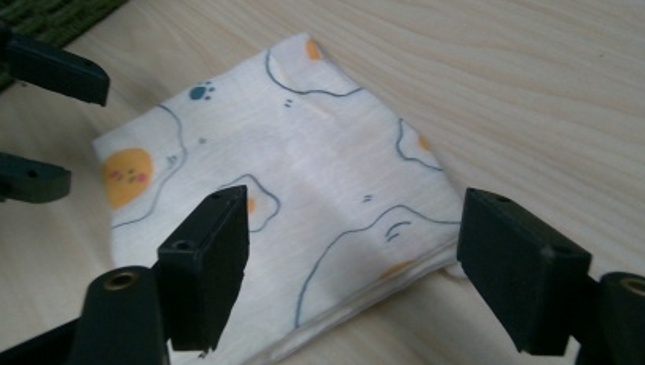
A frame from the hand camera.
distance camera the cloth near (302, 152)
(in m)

Roughly 0.170 m.

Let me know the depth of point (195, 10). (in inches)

Depth: 10.1 in.

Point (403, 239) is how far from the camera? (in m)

The depth is 0.148 m.

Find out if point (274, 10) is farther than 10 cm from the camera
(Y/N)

Y

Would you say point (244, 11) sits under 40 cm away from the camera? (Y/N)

Y

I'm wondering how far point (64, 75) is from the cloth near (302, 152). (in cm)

Looks like 12.6 cm.

